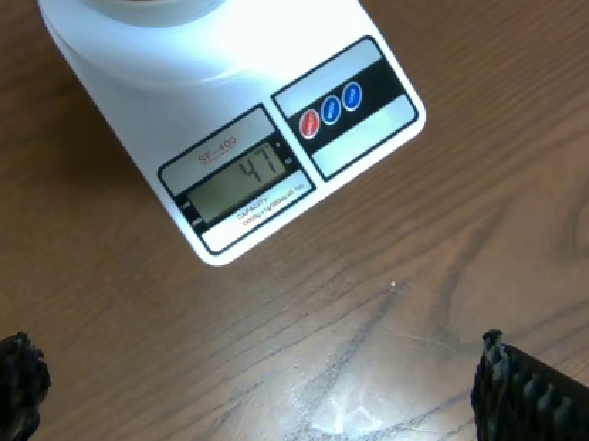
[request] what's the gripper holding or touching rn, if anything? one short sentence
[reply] The gripper isn't visibly holding or touching anything.
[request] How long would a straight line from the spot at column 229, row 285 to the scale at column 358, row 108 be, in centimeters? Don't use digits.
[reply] Twelve centimetres
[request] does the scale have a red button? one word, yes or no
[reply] Yes
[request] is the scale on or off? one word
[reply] On
